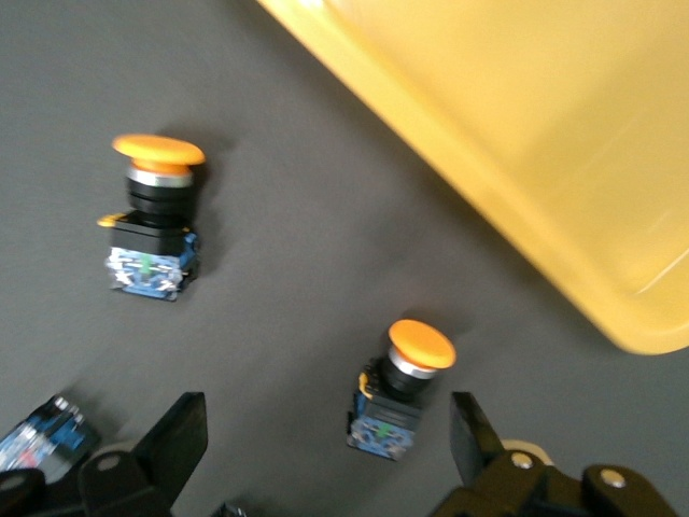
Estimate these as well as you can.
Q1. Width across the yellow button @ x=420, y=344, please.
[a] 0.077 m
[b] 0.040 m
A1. b

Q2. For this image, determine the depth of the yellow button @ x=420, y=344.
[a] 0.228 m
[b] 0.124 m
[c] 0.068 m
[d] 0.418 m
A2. a

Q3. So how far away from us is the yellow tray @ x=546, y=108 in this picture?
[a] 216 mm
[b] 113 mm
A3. a

